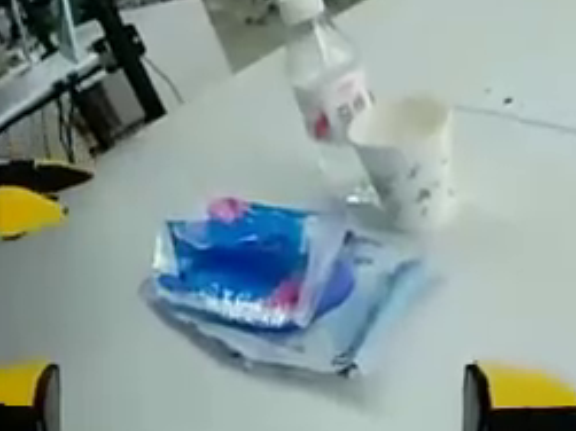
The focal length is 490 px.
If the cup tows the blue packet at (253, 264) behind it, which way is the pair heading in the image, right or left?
right
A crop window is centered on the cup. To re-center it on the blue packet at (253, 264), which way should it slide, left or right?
left
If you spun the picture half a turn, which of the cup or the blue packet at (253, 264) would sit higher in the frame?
the blue packet
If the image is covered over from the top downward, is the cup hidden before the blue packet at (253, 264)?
yes
